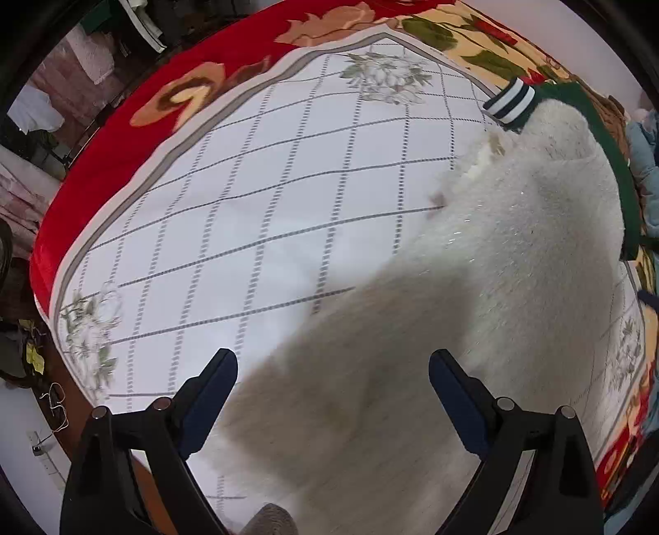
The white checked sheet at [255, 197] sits 21.2 cm from the camera.
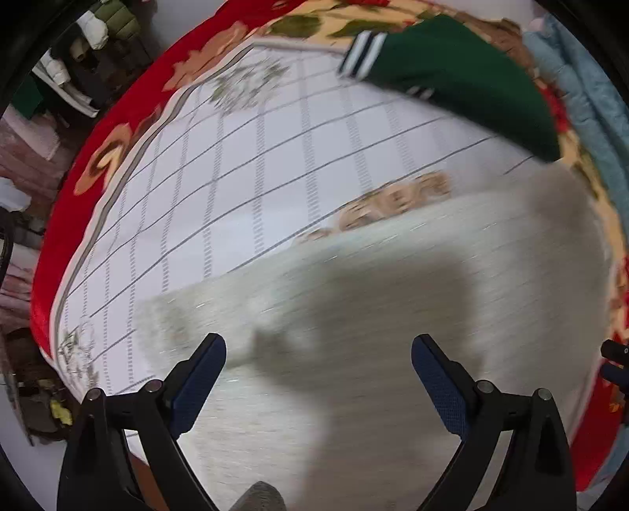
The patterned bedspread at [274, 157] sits 24.4 cm from the camera.
